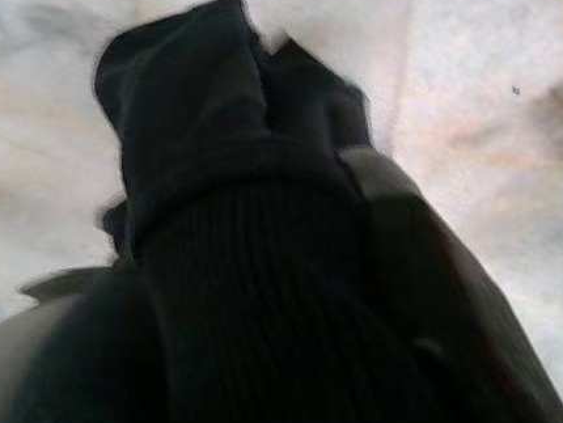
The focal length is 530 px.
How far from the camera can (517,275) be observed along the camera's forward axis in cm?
65.8

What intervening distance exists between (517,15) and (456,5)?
0.071m

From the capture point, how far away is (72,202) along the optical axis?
61.6 cm

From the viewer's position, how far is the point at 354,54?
0.621 m

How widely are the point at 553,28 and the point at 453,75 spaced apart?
0.420 ft

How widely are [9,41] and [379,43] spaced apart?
1.404ft

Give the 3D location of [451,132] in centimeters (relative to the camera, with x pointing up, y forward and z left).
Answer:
(9.3, 63.0, -20.1)

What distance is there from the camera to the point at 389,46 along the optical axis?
24.54 inches

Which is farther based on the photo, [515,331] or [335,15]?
[335,15]

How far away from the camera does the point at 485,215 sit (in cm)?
64.5

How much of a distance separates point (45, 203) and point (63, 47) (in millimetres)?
182

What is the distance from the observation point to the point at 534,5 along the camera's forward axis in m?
0.614

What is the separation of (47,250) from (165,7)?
0.317m

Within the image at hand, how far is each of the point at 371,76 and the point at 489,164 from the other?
174 millimetres

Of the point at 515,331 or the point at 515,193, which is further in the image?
the point at 515,193

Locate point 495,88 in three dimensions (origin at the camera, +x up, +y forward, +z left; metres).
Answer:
(0.145, 0.622, -0.251)

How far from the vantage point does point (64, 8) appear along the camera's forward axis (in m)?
0.584

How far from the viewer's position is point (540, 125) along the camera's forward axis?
2.068 feet

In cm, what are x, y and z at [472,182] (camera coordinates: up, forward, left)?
(3.5, 63.7, -22.7)

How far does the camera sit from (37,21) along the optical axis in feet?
1.915

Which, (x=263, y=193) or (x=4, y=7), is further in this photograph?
(x=4, y=7)
